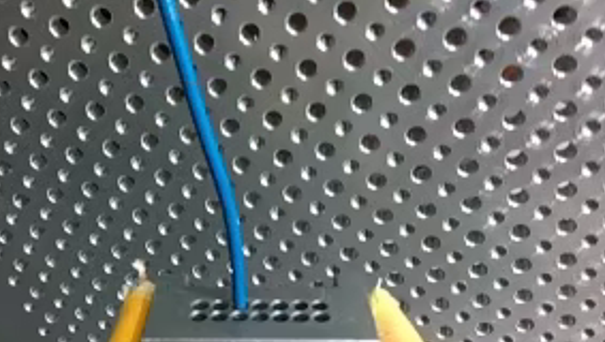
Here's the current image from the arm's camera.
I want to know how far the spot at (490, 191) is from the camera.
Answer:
303 millimetres
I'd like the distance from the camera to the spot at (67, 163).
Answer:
310 millimetres
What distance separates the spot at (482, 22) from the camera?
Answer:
265 millimetres
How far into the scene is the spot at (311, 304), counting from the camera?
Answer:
112 millimetres
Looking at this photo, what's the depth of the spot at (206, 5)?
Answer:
268 millimetres
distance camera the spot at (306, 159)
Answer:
301 millimetres
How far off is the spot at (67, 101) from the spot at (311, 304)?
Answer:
220 millimetres
